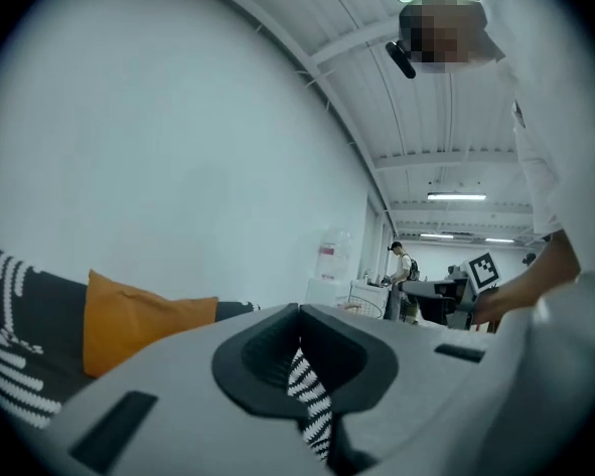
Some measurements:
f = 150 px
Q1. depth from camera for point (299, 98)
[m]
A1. The depth is 0.983 m.

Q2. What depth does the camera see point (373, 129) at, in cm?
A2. The camera is 156.1 cm from point (373, 129).

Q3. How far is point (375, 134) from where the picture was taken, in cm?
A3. Somewhere near 163.2 cm.

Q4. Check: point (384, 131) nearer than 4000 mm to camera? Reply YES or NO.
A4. YES

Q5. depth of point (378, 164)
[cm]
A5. 209.6 cm, roughly.

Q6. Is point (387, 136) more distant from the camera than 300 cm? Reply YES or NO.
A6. NO

